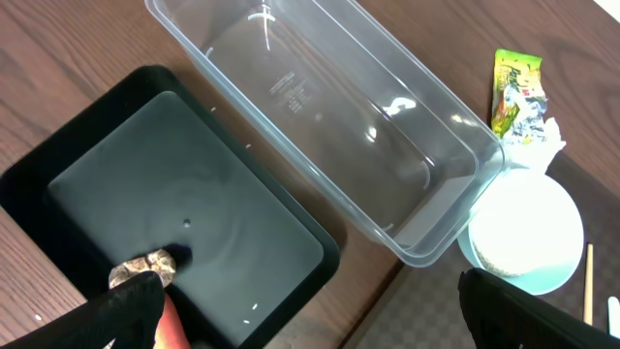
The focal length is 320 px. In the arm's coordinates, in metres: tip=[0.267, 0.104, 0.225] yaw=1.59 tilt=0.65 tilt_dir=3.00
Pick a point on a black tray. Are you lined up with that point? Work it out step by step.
Black tray: at (194, 184)
Where the gripper would land if lowered vertically: (283, 249)
Gap right in the picture ≈ -0.092 m
Gap up in the picture ≈ 0.064 m
Picture right, in the arm's axes = (cos(yaw), sin(yaw)) = (cos(1.59), sin(1.59)) = (-0.019, 1.000)
Picture up, in the arm's axes = (-sin(yaw), cos(yaw)) = (-1.000, -0.019)
Move = gap right · picture right + gap up · picture up = -0.092 · (-0.019, 1.000) + 0.064 · (-1.000, -0.019) = (-0.062, -0.093) m
New position = tip + move = (0.267, 0.104) + (-0.062, -0.093) = (0.205, 0.011) m
Length of the move = √((-0.062)² + (-0.093)²) = 0.112 m
Lined up (within 0.02 m)? 0.112 ≥ 0.02, so no
